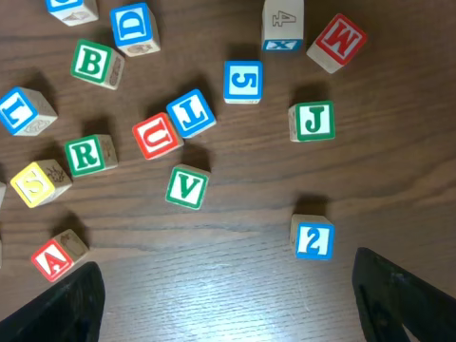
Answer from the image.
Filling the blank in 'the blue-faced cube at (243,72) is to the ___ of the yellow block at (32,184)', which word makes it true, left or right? Right.
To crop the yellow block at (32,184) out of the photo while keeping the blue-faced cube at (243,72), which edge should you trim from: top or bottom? Bottom.
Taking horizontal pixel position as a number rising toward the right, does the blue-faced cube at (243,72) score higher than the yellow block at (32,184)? Yes.
